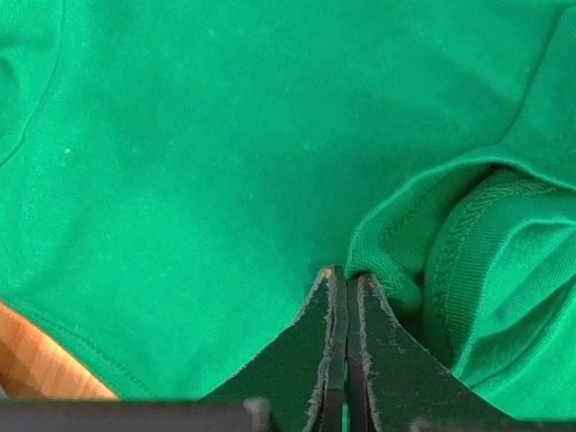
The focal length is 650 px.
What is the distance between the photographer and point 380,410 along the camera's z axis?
7.3 centimetres

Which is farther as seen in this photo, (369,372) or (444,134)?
(444,134)

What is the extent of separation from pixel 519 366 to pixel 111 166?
15.7 cm

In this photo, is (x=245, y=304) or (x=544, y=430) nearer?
(x=544, y=430)

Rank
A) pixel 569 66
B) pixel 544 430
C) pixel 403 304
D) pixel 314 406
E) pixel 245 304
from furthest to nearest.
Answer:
pixel 245 304 > pixel 569 66 > pixel 403 304 > pixel 314 406 > pixel 544 430

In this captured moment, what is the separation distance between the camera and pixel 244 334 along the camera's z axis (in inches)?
9.61

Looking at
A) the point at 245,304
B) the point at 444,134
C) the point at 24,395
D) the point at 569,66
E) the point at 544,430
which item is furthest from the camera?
the point at 24,395

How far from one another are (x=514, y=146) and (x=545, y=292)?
0.153 ft

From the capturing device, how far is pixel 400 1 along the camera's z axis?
0.639 feet

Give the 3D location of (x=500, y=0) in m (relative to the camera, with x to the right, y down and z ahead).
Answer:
(0.064, -0.065, 0.187)

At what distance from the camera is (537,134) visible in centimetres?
18.4

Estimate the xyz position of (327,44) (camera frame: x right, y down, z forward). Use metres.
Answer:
(0.013, -0.055, 0.205)

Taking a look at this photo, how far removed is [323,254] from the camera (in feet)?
0.745

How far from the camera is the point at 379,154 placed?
21.2cm

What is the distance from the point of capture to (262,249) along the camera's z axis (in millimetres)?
232

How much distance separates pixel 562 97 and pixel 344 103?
0.068m

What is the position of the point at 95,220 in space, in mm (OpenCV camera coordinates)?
(-69, 2, 242)

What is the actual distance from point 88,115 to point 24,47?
30 millimetres

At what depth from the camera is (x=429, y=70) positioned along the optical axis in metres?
0.199

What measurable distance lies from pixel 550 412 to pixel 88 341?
176mm

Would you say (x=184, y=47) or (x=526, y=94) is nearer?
(x=526, y=94)

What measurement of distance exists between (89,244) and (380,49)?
128 millimetres

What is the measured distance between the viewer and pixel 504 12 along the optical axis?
0.188 metres
